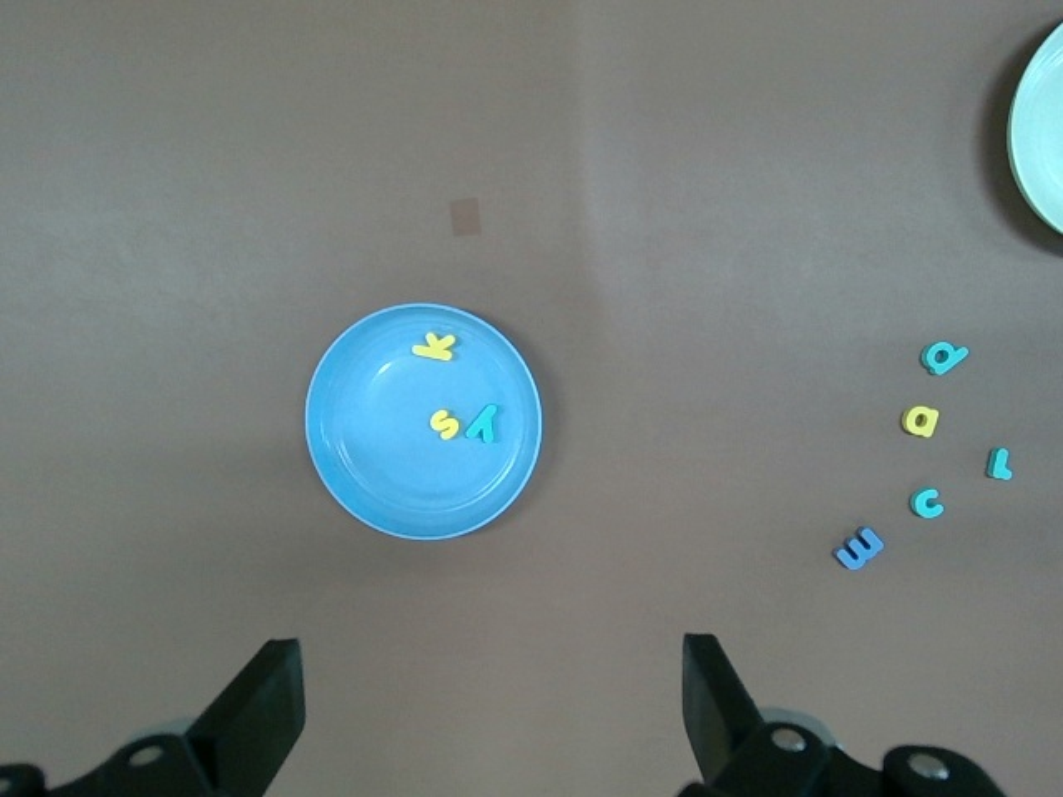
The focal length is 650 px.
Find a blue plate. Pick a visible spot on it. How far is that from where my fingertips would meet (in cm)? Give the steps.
Where the fingertips would meet: at (496, 649), depth ~ 16.4 cm
Blue plate: at (416, 480), depth ~ 56.0 cm
Forward = object depth - fingertip depth = 56.0 - 16.4 = 39.6 cm
Right of the fingertips ~ -9.5 cm
Down from the fingertips ~ 0.3 cm
Straight-line distance = sqrt(forward**2 + right**2 + down**2) = sqrt(39.6**2 + (-9.5)**2 + 0.3**2) = 40.7 cm
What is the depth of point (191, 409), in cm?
56.5
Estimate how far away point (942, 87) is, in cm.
51.4
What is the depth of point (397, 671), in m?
0.586
